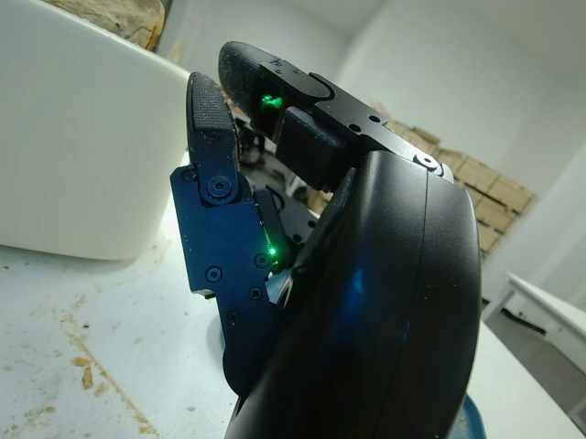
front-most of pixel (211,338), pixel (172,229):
pixel (211,338)
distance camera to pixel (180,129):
20.5 cm
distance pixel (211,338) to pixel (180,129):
15.8 cm
